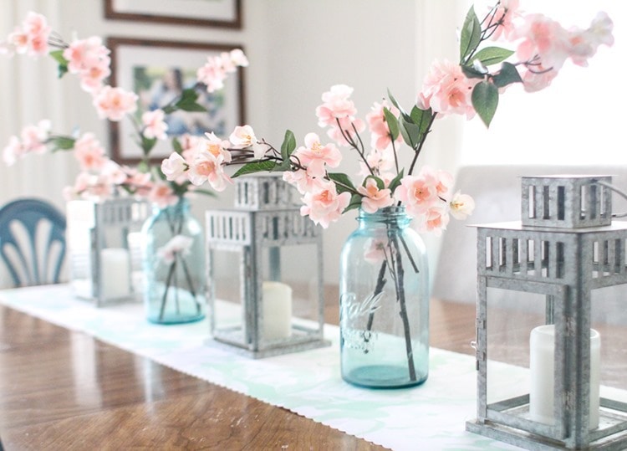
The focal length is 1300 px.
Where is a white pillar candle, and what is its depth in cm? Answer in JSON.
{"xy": [547, 374], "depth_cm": 143.8}
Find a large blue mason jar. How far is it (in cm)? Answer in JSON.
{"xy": [384, 302], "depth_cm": 167.0}
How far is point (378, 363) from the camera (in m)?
1.697
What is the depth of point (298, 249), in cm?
197.9
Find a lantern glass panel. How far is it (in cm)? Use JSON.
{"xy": [511, 342], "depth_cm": 151.1}
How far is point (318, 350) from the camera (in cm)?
193.9
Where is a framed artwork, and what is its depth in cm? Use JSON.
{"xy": [165, 86], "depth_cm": 390.1}
